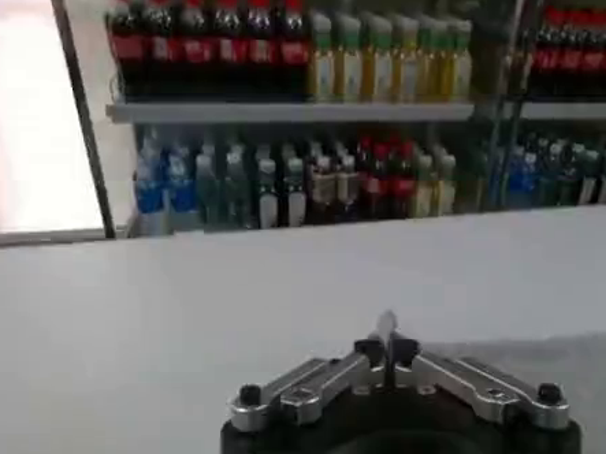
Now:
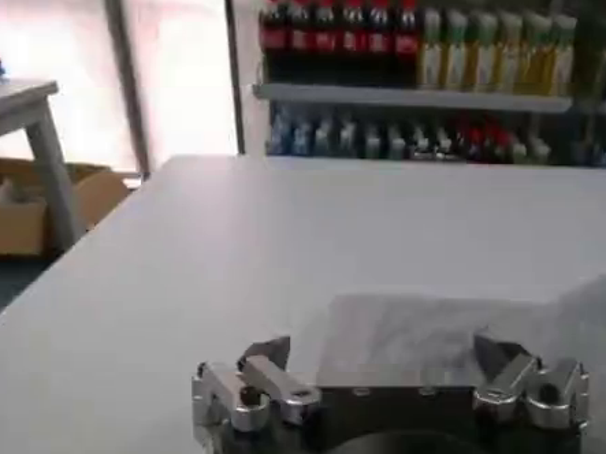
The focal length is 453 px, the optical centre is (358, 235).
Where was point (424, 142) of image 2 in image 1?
[325, 161]
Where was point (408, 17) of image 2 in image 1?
[294, 20]
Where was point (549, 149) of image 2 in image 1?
[453, 159]
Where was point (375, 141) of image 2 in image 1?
[269, 164]
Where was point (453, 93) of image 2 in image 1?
[351, 106]
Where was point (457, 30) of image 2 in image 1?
[350, 35]
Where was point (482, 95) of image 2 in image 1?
[382, 106]
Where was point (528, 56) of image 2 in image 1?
[426, 62]
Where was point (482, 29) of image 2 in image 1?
[376, 33]
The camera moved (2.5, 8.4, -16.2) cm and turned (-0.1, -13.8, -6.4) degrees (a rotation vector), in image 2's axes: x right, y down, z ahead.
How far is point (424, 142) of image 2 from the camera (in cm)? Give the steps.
Same point in image 1: (325, 161)
Lens distortion: small
With the camera's turn undone = (325, 161) rotated by (0.1, 13.8, 6.4) degrees = (443, 162)
Disparity in y = 162 - 142 = 20 px
Pixels from centre = 162 - 235 = -73 px
Depth = (focal length * move down - pixels from centre * move ahead) / disparity = (453 * 8.4 - (-73) * (-16.2)) / 20 = (3805.2 - 1182.6) / 20 = 2622.6 / 20 = 131.1 cm
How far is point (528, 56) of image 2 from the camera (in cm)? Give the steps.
Same point in image 1: (426, 62)
Lens distortion: small
With the camera's turn undone = (426, 62) rotated by (0.1, 13.8, 6.4) degrees = (565, 64)
Disparity in x = 565 - 528 = 37 px
Pixels from centre = 565 - 358 = 207 px
Depth = (focal length * move right - pixels from centre * move ahead) / disparity = (453 * 2.5 - 207 * (-16.2)) / 37 = (1132.5 - (-3353.4)) / 37 = 4485.9 / 37 = 121.2 cm
